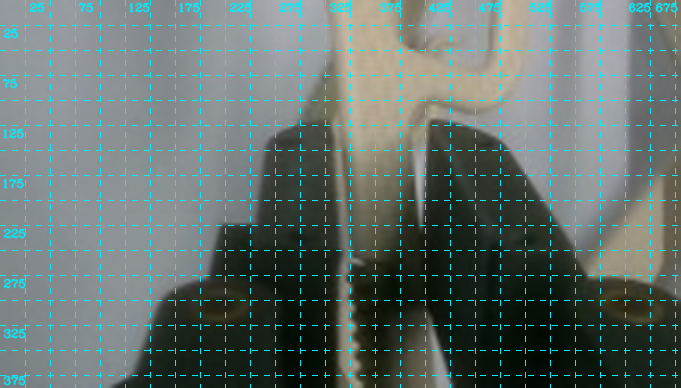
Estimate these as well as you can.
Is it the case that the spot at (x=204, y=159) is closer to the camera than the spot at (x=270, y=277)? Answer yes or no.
no
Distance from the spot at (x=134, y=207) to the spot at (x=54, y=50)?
roughly 0.037 m
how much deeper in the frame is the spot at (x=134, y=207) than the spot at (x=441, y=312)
roughly 0.069 m
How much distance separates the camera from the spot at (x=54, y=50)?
roughly 0.153 m
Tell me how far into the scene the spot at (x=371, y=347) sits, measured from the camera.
roughly 0.086 m
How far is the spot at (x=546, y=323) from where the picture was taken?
roughly 0.071 m
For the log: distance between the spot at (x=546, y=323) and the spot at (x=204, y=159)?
roughly 0.096 m
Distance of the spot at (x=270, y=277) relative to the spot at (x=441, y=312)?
roughly 0.022 m
